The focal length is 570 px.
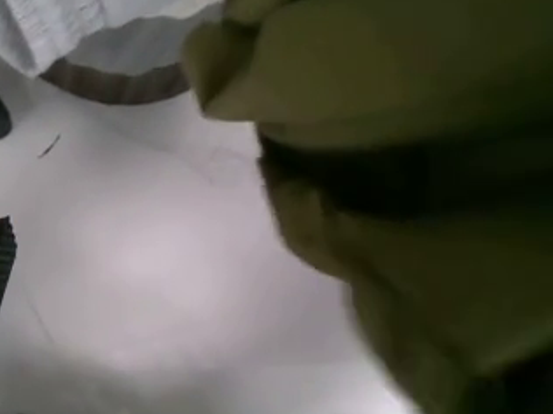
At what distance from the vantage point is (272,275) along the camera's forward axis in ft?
2.41

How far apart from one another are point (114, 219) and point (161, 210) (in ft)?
0.20

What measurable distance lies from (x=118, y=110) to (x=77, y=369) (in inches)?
12.62

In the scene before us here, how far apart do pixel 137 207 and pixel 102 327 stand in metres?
0.15

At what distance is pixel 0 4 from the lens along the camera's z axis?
0.960 feet

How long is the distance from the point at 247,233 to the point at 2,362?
33.4 centimetres

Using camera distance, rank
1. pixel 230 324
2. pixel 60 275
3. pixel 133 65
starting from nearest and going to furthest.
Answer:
pixel 133 65 < pixel 60 275 < pixel 230 324

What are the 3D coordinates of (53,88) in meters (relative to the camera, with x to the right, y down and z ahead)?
(-0.270, -0.146, 0.668)

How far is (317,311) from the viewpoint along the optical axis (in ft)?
2.46

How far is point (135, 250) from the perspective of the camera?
66.3 centimetres

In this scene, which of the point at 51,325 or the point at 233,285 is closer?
the point at 51,325

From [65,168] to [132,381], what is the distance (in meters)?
0.26

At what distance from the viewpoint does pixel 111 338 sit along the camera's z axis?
62.4cm

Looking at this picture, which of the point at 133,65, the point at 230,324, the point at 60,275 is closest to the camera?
the point at 133,65

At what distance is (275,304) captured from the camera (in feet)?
2.38

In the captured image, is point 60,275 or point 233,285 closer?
point 60,275

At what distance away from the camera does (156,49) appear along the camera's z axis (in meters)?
0.53

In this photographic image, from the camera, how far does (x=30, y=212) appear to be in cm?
61.8

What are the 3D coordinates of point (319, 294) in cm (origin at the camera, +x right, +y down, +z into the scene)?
(5.4, 11.6, 75.6)

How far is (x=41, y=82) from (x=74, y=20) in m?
0.42

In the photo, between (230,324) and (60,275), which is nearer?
(60,275)

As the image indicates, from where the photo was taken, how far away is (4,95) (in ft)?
2.09

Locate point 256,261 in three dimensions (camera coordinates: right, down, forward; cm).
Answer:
(-2.7, 7.0, 73.0)
